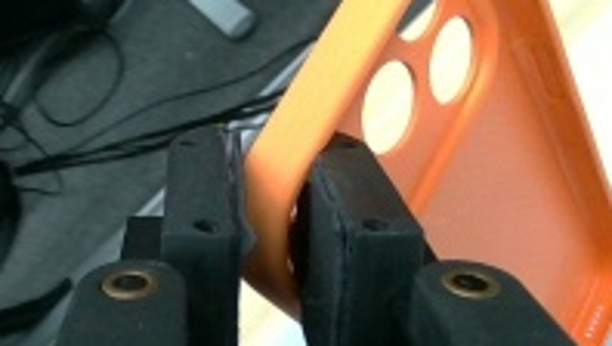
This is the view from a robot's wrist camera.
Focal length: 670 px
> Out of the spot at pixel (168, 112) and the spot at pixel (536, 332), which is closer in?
The spot at pixel (536, 332).
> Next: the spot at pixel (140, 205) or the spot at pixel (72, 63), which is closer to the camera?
The spot at pixel (140, 205).
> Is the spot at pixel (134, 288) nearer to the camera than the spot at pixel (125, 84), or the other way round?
The spot at pixel (134, 288).
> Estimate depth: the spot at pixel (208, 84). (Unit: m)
1.39 metres.
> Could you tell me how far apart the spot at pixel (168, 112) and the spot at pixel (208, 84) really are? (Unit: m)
0.10 metres.
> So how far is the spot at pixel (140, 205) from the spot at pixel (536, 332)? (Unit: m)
1.29 metres.
